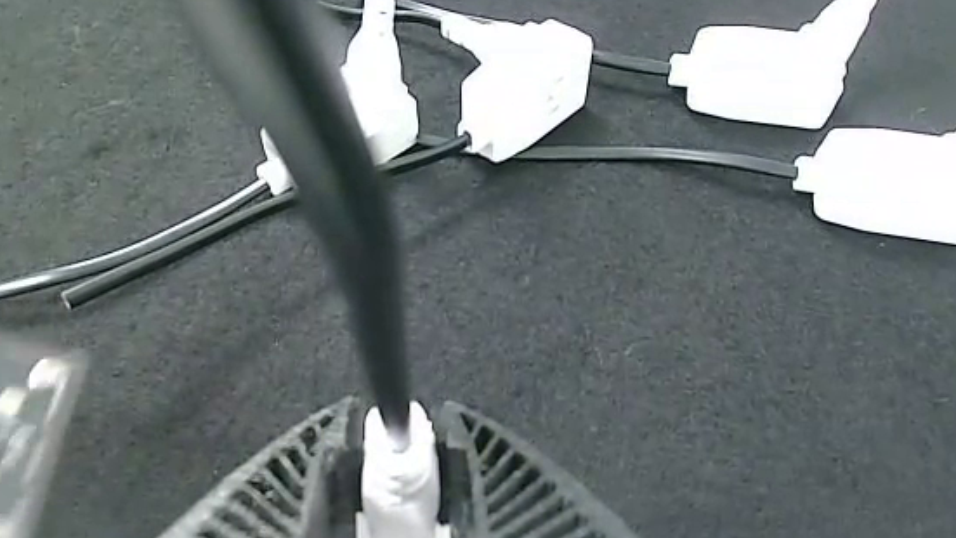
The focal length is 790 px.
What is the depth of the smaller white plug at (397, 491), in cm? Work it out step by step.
True span: about 1.2 cm
Endpoints: (360, 491), (439, 491)
Span in the image = 439 - 360 = 79 px
Depth = focal length * true span / span in the image = 790 * 1.2 / 79 = 12.0 cm
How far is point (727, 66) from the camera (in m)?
0.268
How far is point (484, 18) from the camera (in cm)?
30.6
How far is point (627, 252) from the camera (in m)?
0.252
